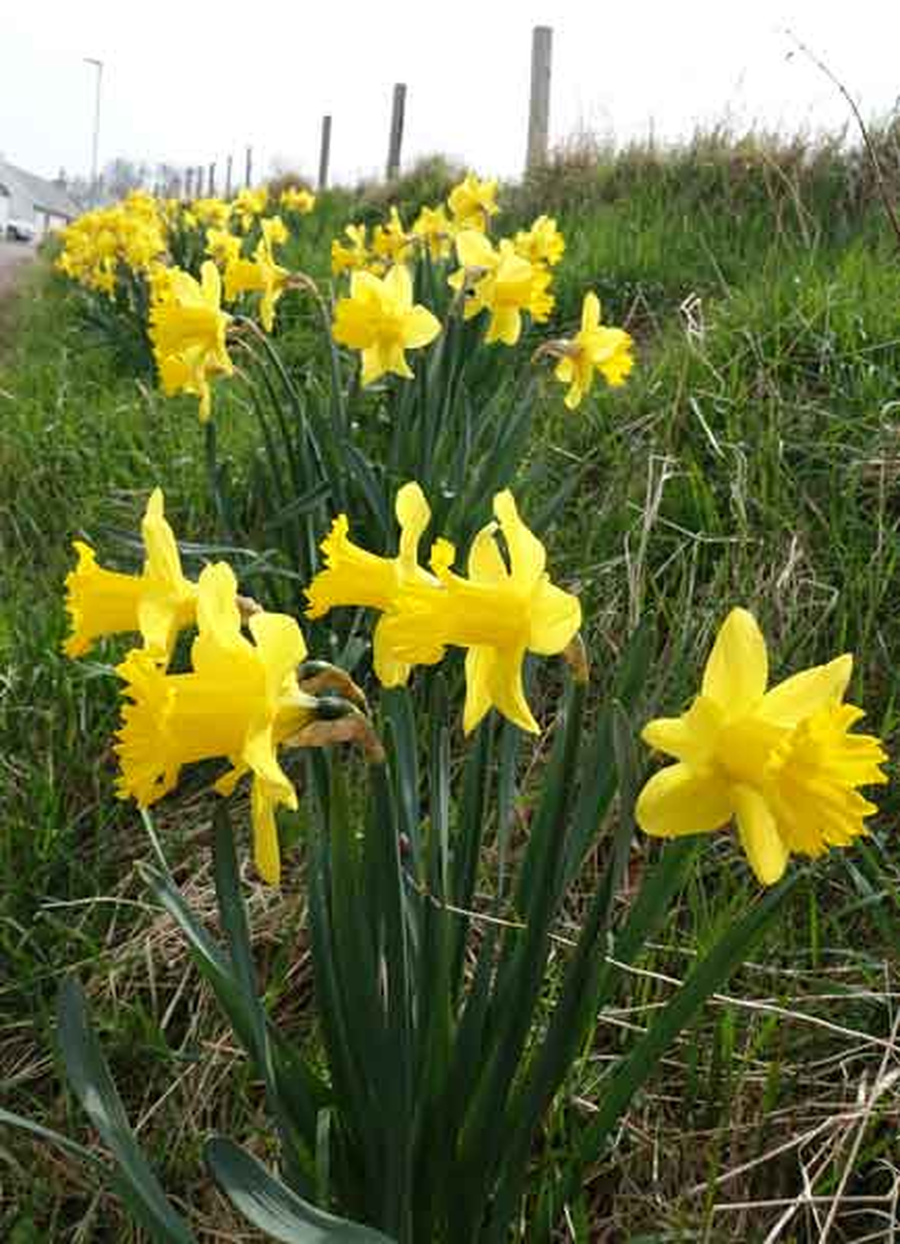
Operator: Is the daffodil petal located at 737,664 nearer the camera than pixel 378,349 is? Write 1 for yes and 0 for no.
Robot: 1
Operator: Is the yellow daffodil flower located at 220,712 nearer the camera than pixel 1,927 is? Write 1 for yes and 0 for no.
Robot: 1
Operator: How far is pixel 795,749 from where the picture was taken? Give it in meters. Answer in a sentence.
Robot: Pixel 795,749 sits 0.534 m from the camera.
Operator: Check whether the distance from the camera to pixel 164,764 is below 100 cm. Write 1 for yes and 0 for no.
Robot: 1
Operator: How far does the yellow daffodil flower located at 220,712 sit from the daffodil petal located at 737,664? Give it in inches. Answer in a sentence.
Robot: The distance from the daffodil petal located at 737,664 to the yellow daffodil flower located at 220,712 is 6.7 in.
